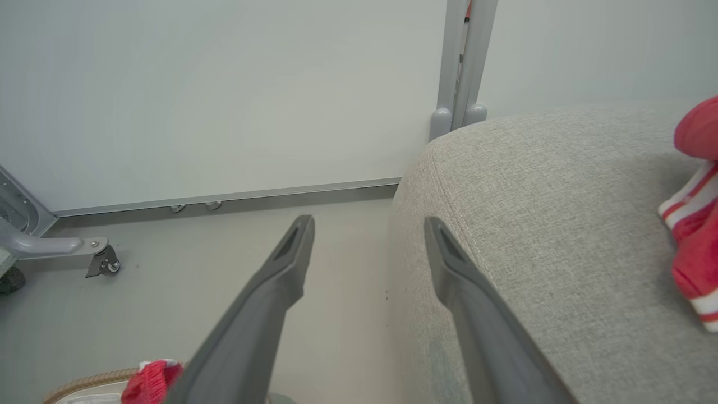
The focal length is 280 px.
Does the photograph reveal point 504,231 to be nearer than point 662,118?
Yes

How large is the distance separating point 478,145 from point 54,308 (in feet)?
2.971

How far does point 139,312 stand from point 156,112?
0.411 meters

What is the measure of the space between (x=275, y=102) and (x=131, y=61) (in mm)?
252

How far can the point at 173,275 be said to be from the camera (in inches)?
24.74

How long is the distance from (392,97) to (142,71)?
1.494 feet

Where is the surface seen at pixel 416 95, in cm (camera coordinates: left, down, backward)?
(-11.0, -24.3, -53.4)

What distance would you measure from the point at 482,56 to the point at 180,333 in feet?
2.509

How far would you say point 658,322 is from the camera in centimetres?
11.5

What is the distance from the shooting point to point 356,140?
59.7cm

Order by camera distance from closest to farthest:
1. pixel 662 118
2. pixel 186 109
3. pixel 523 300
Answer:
1. pixel 523 300
2. pixel 662 118
3. pixel 186 109

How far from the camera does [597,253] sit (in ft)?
0.476

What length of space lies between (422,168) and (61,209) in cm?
95.0

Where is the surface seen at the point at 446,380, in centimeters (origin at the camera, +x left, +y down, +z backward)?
(-5.3, 9.7, -16.6)

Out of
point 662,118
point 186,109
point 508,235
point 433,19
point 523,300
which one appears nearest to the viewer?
point 523,300

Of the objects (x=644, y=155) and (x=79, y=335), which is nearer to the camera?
(x=644, y=155)

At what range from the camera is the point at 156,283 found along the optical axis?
0.616 meters

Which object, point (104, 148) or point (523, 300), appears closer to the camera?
point (523, 300)

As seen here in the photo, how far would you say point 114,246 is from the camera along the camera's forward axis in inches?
27.96

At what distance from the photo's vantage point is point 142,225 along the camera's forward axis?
76.3 cm

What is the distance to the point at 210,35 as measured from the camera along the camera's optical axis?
447mm

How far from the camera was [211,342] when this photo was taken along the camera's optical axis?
6.2 centimetres

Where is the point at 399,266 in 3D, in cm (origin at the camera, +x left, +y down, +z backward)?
(-3.9, 4.4, -27.5)
